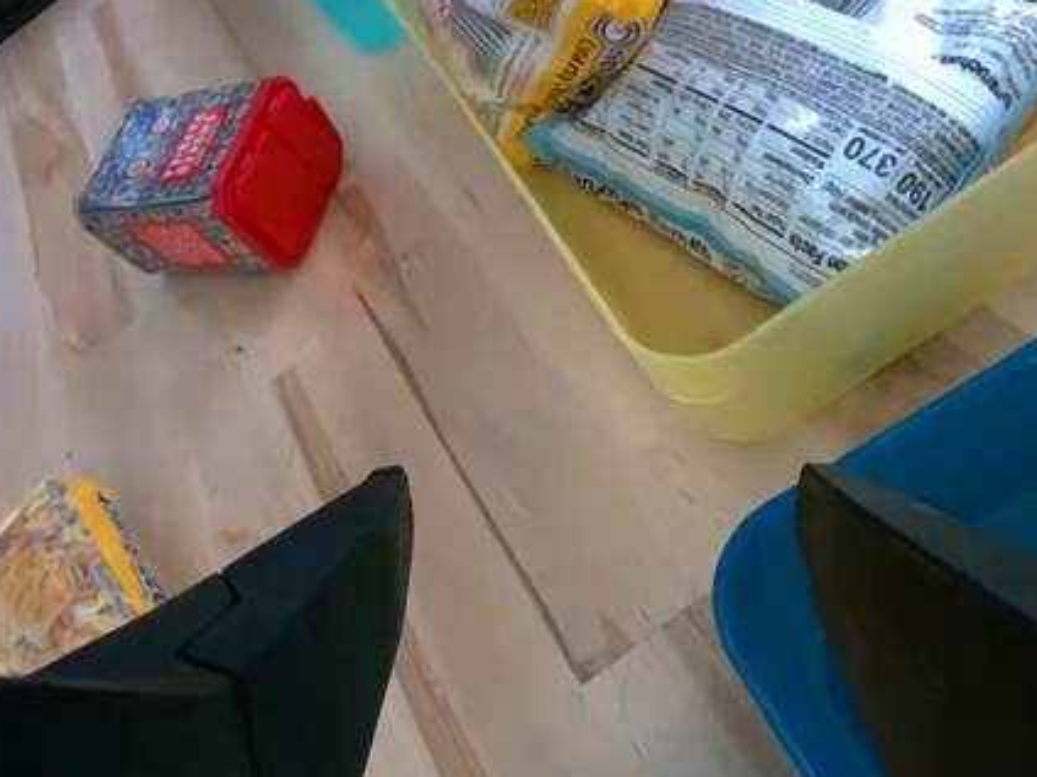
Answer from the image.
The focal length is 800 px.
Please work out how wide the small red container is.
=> 97 mm.
